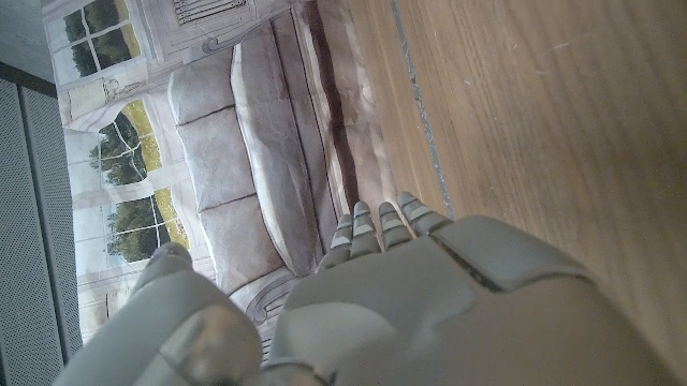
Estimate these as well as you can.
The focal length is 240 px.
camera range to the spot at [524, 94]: 14.3 cm
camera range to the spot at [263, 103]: 52.7 cm
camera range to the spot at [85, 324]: 57.6 cm
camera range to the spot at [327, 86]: 55.9 cm
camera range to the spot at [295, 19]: 55.1 cm
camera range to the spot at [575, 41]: 10.8 cm
